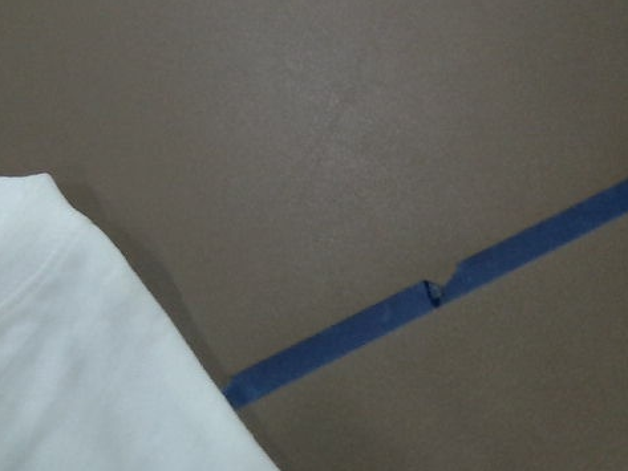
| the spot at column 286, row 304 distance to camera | 19 cm |
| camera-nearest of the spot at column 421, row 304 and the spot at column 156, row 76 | The spot at column 421, row 304 |
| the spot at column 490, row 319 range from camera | 19 cm |
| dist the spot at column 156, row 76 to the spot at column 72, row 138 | 4 cm |
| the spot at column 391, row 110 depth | 22 cm |
